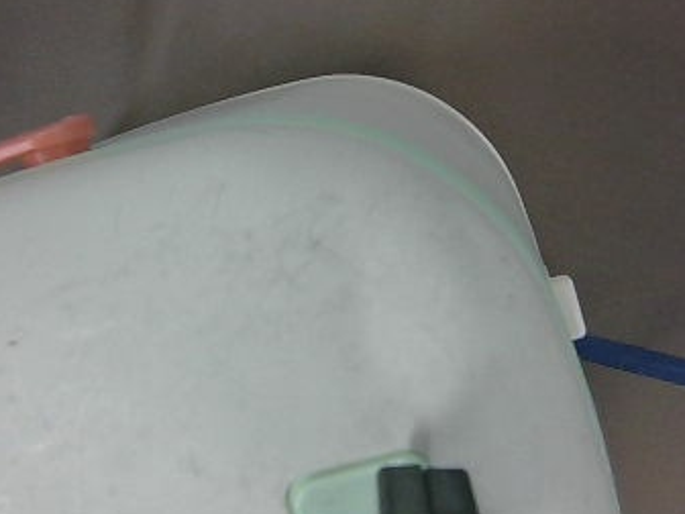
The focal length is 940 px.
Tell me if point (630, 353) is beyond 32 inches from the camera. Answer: No
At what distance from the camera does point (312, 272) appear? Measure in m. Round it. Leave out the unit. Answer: 0.16
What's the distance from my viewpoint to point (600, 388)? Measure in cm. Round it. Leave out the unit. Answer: 35
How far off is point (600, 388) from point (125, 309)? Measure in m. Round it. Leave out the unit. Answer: 0.23
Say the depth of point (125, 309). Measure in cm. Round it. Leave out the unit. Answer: 16
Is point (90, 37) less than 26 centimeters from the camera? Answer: No
